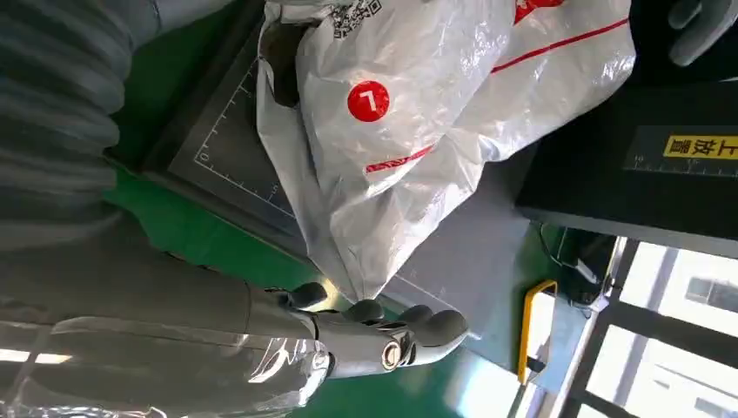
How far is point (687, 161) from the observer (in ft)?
0.970

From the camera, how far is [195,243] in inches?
9.64

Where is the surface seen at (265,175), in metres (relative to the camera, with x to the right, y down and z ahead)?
(-0.059, -0.021, 0.215)

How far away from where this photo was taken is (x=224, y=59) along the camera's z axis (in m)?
0.195

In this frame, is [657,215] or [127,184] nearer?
[127,184]

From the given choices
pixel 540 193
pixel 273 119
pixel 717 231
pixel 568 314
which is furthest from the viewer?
pixel 568 314

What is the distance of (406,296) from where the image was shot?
30.6cm

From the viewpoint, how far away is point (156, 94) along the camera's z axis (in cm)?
20.1

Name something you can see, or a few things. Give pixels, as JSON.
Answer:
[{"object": "parcel", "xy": [436, 114]}]

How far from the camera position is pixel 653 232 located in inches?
11.67

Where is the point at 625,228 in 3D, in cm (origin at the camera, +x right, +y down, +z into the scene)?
(21.4, 1.4, 31.3)

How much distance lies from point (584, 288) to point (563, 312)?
0.057 meters

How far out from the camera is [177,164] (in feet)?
0.607

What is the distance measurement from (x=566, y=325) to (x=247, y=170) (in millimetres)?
557

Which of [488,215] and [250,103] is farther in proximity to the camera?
[488,215]

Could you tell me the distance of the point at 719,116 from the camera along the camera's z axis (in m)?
0.294

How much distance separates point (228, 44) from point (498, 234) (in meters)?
0.291

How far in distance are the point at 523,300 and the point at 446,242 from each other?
9.36 inches
